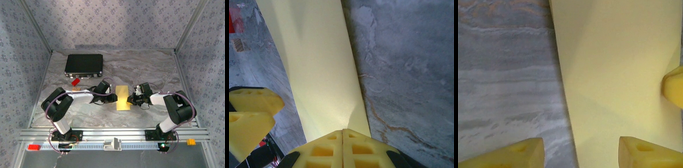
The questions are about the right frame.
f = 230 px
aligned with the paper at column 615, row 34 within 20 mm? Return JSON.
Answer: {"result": false}
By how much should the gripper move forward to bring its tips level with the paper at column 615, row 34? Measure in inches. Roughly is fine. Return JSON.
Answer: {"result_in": 2}
